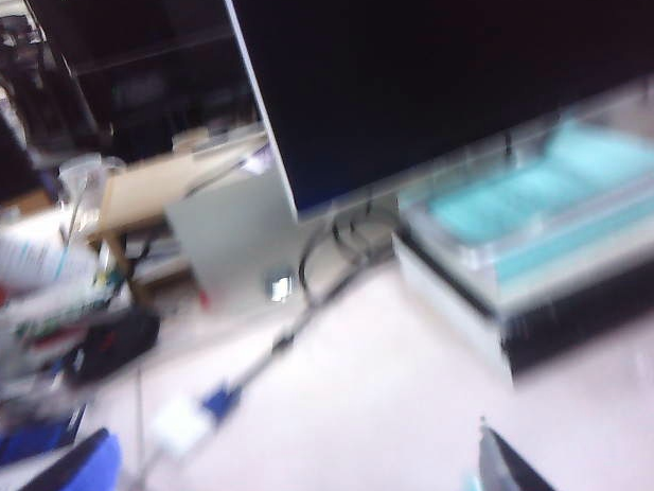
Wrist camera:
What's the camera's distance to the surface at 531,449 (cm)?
34.7 cm
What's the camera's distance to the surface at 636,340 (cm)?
40.0 cm
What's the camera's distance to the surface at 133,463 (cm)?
42.6 cm
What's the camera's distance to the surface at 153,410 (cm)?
46.9 cm
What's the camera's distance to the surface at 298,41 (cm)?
32.5 cm
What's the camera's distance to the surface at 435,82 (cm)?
37.7 cm
